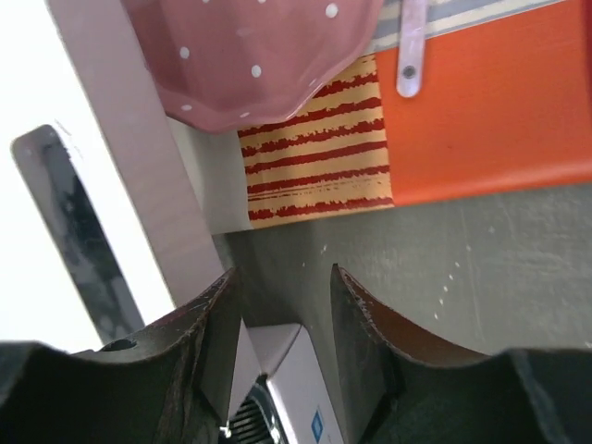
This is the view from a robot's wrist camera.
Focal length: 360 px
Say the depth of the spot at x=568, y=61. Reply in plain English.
About 0.162 metres from the camera.
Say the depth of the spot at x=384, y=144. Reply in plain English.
About 0.199 metres from the camera.
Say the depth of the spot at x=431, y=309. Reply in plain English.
About 0.224 metres from the camera.
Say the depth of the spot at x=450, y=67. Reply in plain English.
About 0.179 metres from the camera.
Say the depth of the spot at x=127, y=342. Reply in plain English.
About 0.076 metres from the camera.
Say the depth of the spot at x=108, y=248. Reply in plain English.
About 0.212 metres from the camera.
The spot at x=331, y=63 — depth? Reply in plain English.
I'd say 0.183 metres.
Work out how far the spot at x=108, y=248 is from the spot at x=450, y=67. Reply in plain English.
Approximately 0.211 metres.
